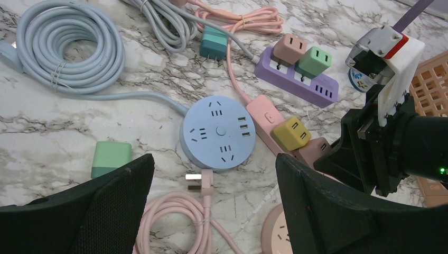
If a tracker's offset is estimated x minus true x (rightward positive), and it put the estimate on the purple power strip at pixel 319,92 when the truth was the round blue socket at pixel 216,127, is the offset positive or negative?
positive
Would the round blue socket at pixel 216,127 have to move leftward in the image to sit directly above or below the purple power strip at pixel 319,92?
no
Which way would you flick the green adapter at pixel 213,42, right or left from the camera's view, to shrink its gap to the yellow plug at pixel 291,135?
right
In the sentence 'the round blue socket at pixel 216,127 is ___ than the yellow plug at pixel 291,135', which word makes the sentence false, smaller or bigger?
smaller
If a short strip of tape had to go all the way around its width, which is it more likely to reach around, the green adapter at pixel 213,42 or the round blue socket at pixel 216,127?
the green adapter
